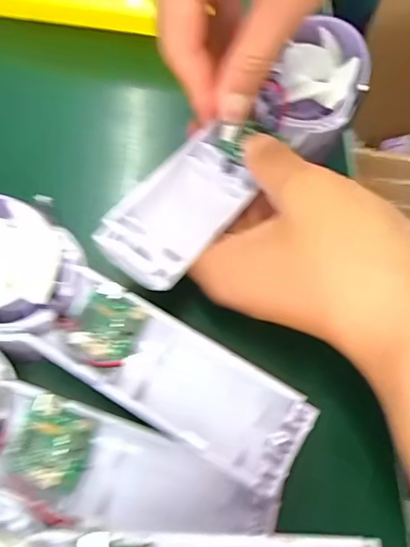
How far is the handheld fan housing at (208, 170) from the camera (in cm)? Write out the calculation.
Endpoints: (124, 274), (364, 41)
Physical size ≈ 16.8 cm
Size in the image = √((364 − 124)² + (274 − 41)²) = 334 px
Focal length ≈ 470 px
Depth = focal length × physical size / size in the image = 470 × 16.8 / 334 = 23.6 cm
